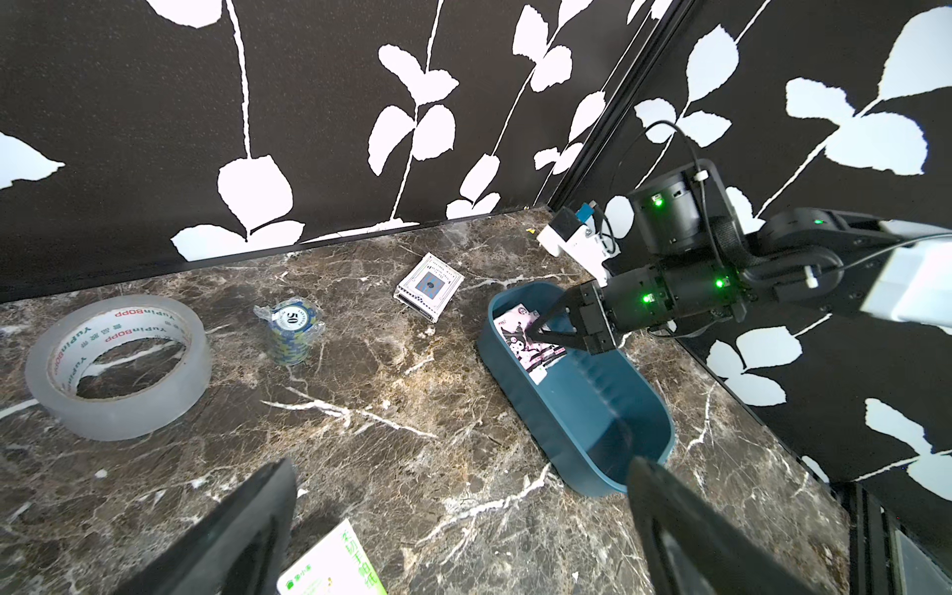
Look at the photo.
- Ignoring left-right and up-down, how far ahead of the fingers along the gripper's pointing direction is the dark teal storage box seen at (596,418)? (in millimeters) Answer in JSON.
- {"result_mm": 263}
- sideways offset the dark teal storage box seen at (596,418) vs gripper
(in millimeters) Answer in JSON. Positive means right.
- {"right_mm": 173}
- In order to align with the tape roll seen at (117,321), should the arm translate left or right? Answer in JSON.
- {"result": "left"}
- What's the remaining forward stroke to the tape roll seen at (117,321)? (in millimeters) Answer in JSON.
- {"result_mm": 174}
